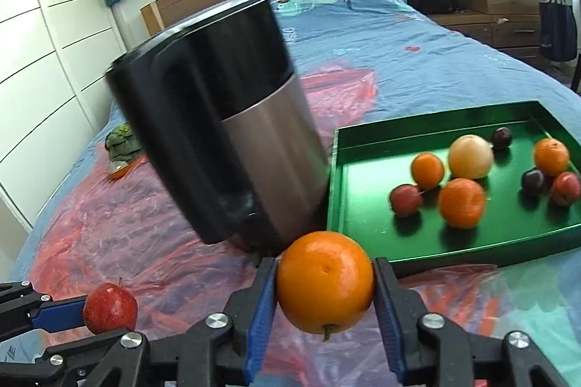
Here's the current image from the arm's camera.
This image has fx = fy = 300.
The orange at pixel (326,281) is approximately 39 mm in width.
Straight-line distance, the pale round fruit at pixel (470,156) to the orange at pixel (326,281): 241 mm.
From the viewpoint of this photo, the pale round fruit at pixel (470,156) is 276 mm away.
